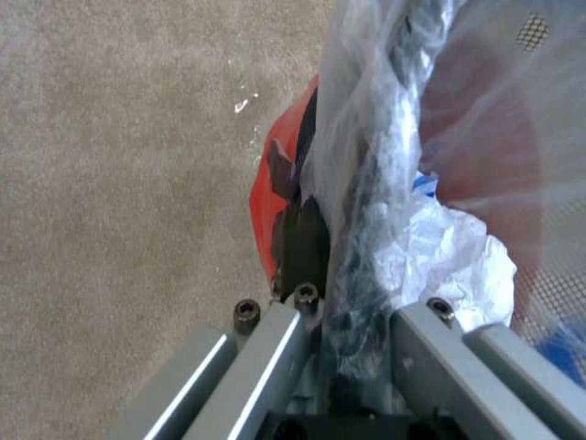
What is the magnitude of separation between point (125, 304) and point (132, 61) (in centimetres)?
26.7

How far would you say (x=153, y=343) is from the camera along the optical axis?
0.41 metres

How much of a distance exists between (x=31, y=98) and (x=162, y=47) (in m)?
0.18

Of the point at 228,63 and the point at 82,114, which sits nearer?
the point at 82,114

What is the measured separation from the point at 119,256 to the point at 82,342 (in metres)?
0.09

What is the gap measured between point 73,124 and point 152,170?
0.11 metres

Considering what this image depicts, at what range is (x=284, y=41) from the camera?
55.6 cm

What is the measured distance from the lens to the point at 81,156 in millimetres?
401

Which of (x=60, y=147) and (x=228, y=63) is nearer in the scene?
(x=60, y=147)

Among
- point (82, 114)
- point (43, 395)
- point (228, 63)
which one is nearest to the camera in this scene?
point (43, 395)

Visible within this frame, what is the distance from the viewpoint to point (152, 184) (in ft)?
1.42

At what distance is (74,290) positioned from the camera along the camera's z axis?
1.246ft

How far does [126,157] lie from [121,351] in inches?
7.84

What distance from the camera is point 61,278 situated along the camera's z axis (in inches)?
14.80

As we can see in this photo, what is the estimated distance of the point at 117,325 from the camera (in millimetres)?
394

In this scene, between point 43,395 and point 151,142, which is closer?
point 43,395

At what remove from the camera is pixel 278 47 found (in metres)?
0.55

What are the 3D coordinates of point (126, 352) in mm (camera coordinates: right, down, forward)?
(-220, 132, 394)

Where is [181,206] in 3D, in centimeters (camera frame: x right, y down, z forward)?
(-16.5, -1.5, 44.5)

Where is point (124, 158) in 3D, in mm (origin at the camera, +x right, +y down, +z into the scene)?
(-238, -66, 422)

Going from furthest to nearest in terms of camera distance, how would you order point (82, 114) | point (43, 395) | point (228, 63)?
point (228, 63)
point (82, 114)
point (43, 395)

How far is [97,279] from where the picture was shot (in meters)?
0.39

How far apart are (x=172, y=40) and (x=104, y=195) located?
0.689 feet
